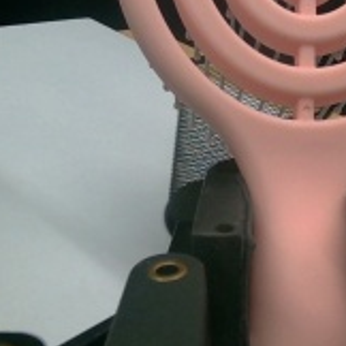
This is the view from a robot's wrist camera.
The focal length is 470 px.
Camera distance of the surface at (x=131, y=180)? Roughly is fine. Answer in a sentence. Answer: As far as I can tell, the surface at (x=131, y=180) is 340 millimetres from the camera.
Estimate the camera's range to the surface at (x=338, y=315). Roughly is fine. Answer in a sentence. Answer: The camera is separated from the surface at (x=338, y=315) by 77 millimetres.
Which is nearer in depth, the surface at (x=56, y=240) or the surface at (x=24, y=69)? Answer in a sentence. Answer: Of the surface at (x=56, y=240) and the surface at (x=24, y=69), the lower depth value goes to the surface at (x=56, y=240).
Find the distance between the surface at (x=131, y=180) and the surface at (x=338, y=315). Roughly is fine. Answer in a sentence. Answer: The straight-line distance between the surface at (x=131, y=180) and the surface at (x=338, y=315) is 269 millimetres.
